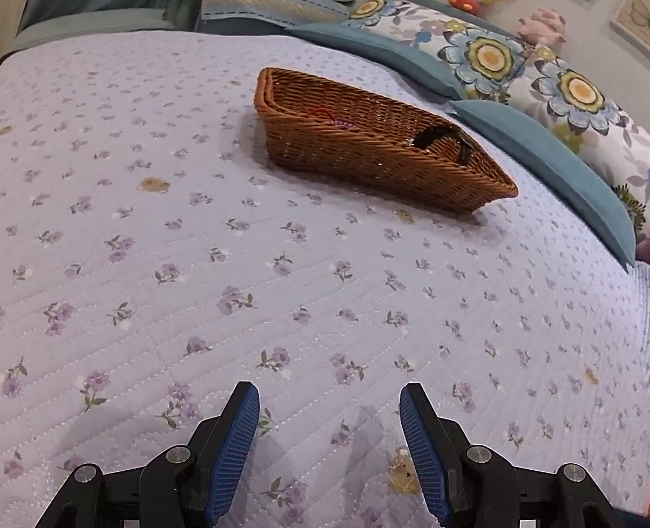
### Depth ordering question: the spot at pixel (446,153) in front of the spot at pixel (601,408) relative to the camera? (Y/N)
N

### Compare the depth of the spot at pixel (116,417) and the spot at pixel (457,381). Which is farther?
spot at pixel (457,381)

### Let me check the distance from the spot at pixel (365,281) to the spot at pixel (116,417). [m] Roughly is fine. Number only.
0.16

### please estimate depth for the spot at pixel (365,281)
[m] Roughly is fine. Number only.
0.21

